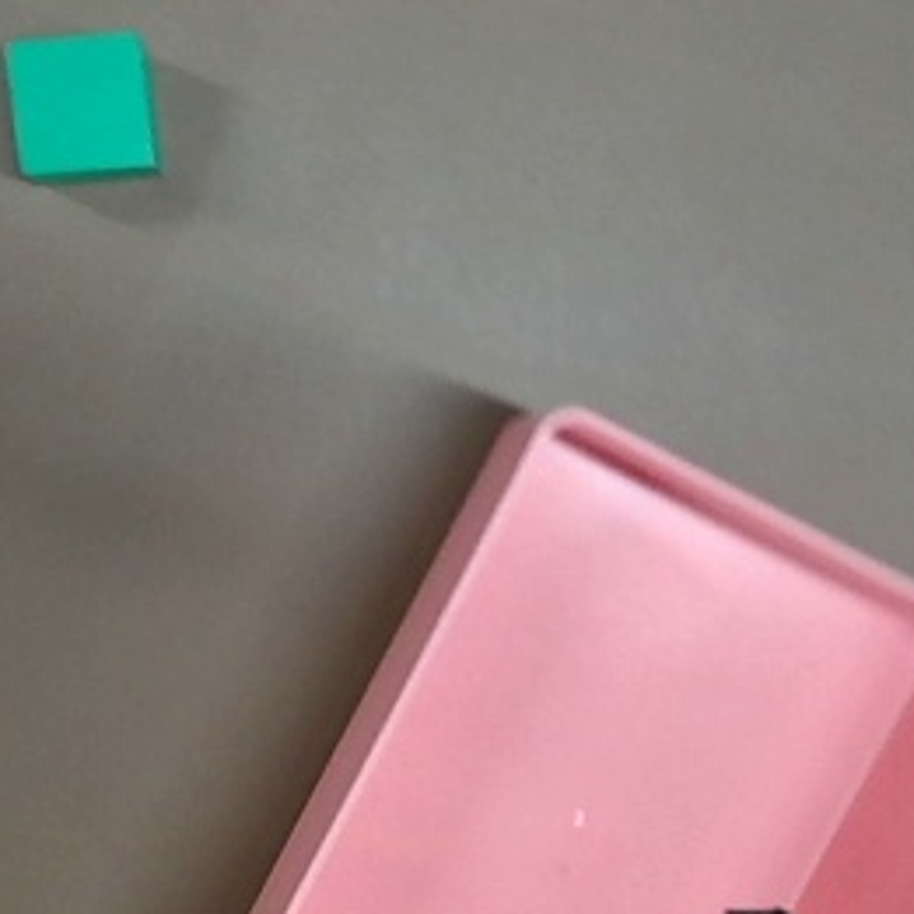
Ignoring the half of the frame that the green cube @ 82,103 is in, which half remains to look at, left or right? Answer: right
If you pull the pink bin @ 660,712 toward the centre of the photo, on which side of it are you, right or left? Answer: left
